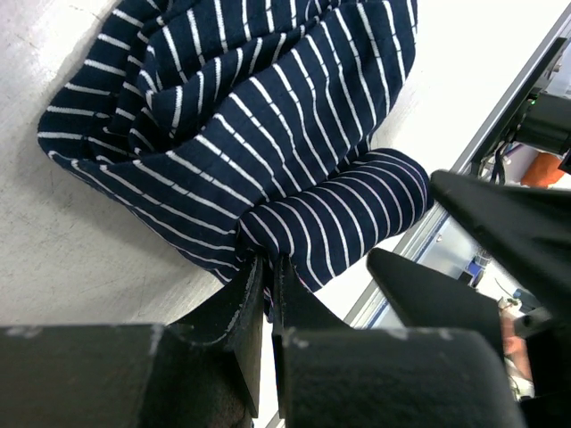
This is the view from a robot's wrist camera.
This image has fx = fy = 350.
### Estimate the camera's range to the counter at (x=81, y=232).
10.1cm

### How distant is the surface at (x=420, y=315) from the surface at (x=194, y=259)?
10.7cm

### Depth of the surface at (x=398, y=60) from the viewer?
11.5cm

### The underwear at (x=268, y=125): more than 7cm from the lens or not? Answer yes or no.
yes

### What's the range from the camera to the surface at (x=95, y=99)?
8.5cm

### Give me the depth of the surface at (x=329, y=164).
13.8cm

